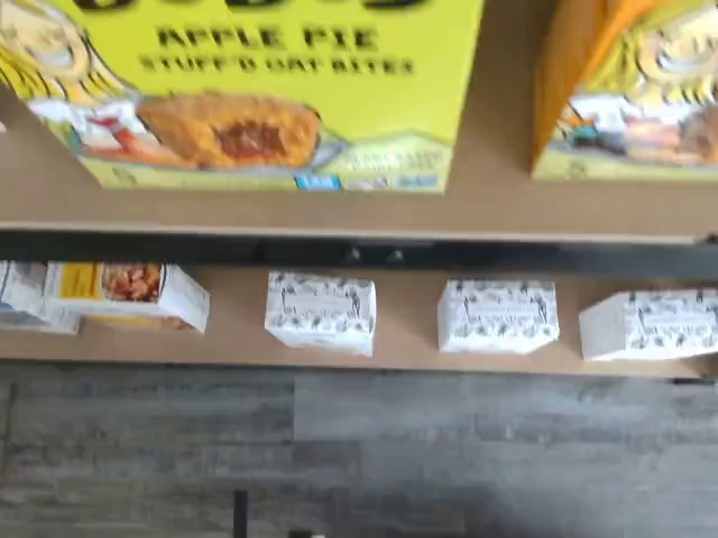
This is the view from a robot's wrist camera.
Ranking point 33,63 and point 129,333 by depth, the farther comes out as point 129,333.
Point 622,94 has a depth from the camera of 227 millimeters.
The camera is separated from point 141,334 by 951 millimeters.
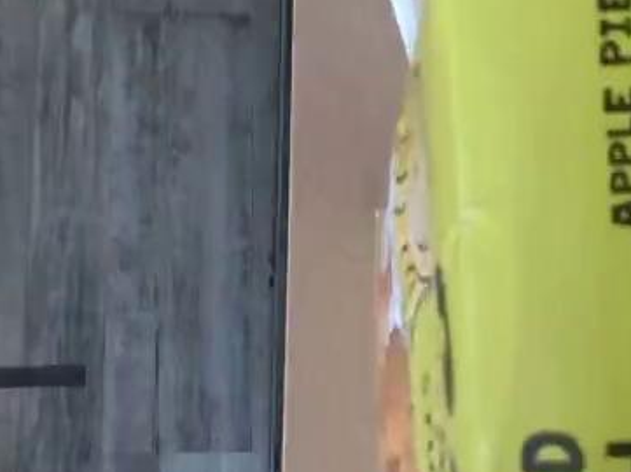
Ranking point 58,235 and point 331,362 by depth, the farther comes out as point 58,235.
Point 303,264 has a depth from the camera of 273 millimeters.
The camera is separated from point 198,123 by 1024 millimeters.
